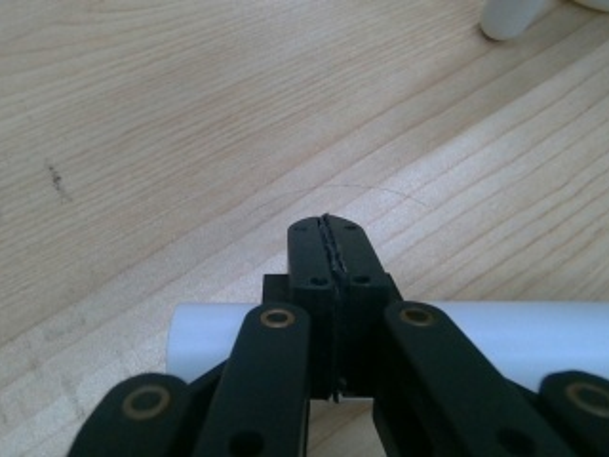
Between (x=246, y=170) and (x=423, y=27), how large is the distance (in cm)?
9.3

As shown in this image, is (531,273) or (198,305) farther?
(531,273)

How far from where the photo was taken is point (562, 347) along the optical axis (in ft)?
0.292

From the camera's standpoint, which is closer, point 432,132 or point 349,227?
point 349,227

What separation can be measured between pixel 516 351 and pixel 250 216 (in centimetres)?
8.4

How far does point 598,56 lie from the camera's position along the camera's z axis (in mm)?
167

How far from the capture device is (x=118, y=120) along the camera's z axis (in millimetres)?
144

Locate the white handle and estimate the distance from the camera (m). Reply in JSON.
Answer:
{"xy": [541, 345], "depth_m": 0.088}

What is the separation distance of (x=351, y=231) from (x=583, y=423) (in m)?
0.056

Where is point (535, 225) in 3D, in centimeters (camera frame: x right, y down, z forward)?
(7.6, -0.1, 14.1)

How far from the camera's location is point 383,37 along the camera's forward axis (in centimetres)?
16.3

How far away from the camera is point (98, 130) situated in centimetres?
14.2

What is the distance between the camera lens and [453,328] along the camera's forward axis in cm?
7.1

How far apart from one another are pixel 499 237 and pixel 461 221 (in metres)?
0.013

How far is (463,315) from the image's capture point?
3.61 inches

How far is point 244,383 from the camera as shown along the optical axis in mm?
58

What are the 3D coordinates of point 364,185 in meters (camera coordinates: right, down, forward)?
(0.020, -0.015, 0.142)

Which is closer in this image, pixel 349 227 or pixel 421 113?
pixel 349 227
